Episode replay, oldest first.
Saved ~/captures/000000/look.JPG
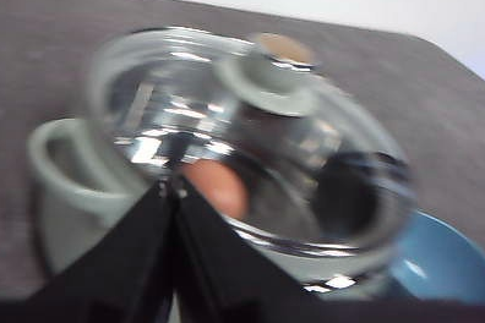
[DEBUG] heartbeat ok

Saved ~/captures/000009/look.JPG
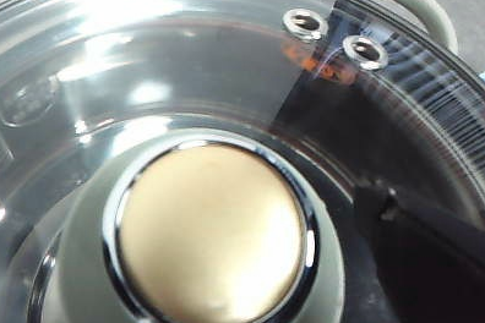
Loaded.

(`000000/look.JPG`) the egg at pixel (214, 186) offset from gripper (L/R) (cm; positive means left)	-3
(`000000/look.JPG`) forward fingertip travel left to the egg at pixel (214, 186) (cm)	25
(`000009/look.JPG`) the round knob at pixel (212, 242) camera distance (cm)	12
